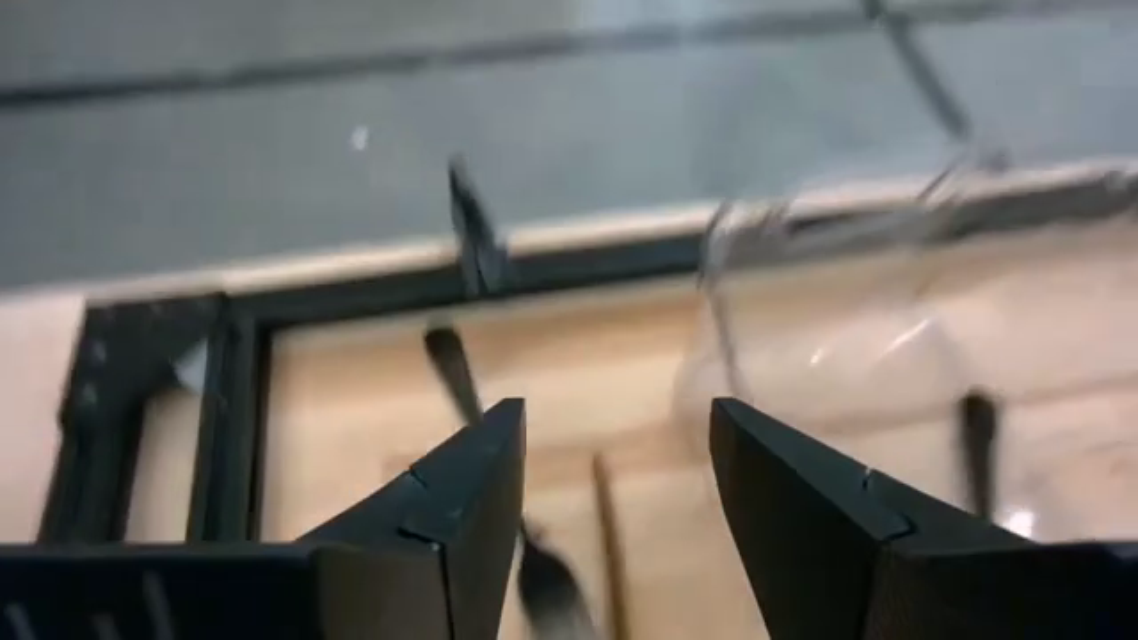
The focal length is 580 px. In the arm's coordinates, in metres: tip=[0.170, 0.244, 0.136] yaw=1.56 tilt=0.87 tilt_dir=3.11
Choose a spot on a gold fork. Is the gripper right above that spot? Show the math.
Gold fork: at (609, 532)
Spot straight below the gripper: (587, 549)
Error right in the image ≈ 0.009 m
Error up in the image ≈ 0.007 m
Image right, in the arm's axes = (cos(yaw), sin(yaw)) = (cos(1.56), sin(1.56)) = (0.011, 1.000)
Image up, in the arm's axes = (-sin(yaw), cos(yaw)) = (-1.000, 0.011)
Move = error right × image right + error up × image up = 0.009 × (0.011, 1.000) + 0.007 × (-1.000, 0.011) = (-0.007, 0.009) m
Target = tip + move = (0.170, 0.244) + (-0.007, 0.009) = (0.163, 0.253) m
Length of the move = √((-0.007)² + 0.009²) = 0.011 m
Lined up (within 0.02 m)? 0.011 < 0.02, so yes
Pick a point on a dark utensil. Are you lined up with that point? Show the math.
Dark utensil: at (454, 363)
Spot straight below the gripper: (587, 549)
Error right in the image ≈ -0.063 m
Error up in the image ≈ 0.083 m
Image right, in the arm's axes = (cos(yaw), sin(yaw)) = (cos(1.56), sin(1.56)) = (0.011, 1.000)
Image up, in the arm's axes = (-sin(yaw), cos(yaw)) = (-1.000, 0.011)
Move = error right × image right + error up × image up = -0.063 × (0.011, 1.000) + 0.083 × (-1.000, 0.011) = (-0.084, -0.062) m
Target = tip + move = (0.170, 0.244) + (-0.084, -0.062) = (0.086, 0.182) m
Length of the move = √((-0.084)² + (-0.062)²) = 0.104 m
Lined up (within 0.02 m)? 0.104 ≥ 0.02, so no
